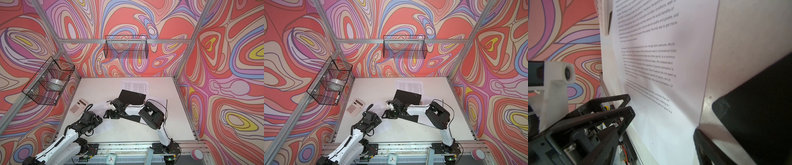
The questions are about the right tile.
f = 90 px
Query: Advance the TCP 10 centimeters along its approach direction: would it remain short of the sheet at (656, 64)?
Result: No
